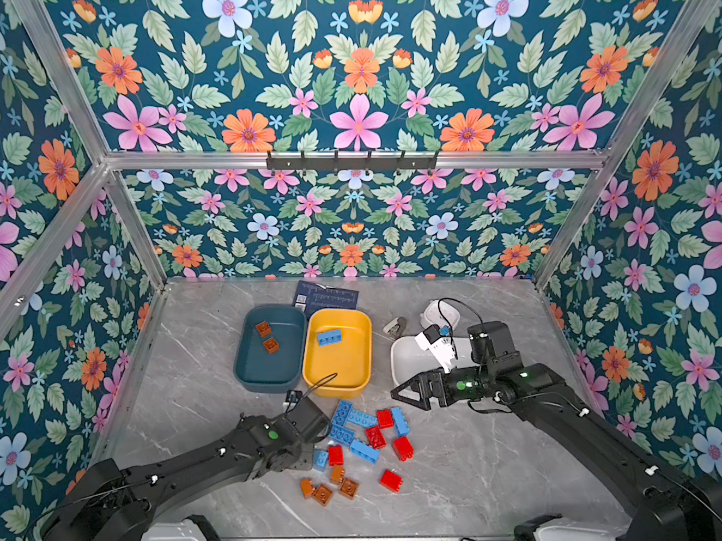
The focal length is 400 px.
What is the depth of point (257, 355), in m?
1.04
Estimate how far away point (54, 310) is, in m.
0.82
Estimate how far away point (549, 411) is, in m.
0.55
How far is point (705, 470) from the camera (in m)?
0.73
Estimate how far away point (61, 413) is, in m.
0.84
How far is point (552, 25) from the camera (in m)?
0.75
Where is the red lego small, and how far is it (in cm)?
(336, 451), 86.9 cm
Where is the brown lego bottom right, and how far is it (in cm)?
(348, 488), 83.8 cm
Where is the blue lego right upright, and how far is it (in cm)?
(401, 423), 90.3 cm
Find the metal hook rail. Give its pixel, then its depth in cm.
(276, 160), 93.0 cm
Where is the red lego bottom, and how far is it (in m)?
(389, 479), 0.847 m
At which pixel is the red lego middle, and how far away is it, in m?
(376, 439), 0.899 m
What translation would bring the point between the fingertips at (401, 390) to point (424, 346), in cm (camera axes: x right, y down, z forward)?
3.5, -9.0, -4.0
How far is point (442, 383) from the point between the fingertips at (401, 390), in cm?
11.2
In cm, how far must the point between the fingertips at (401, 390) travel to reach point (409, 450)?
17.9
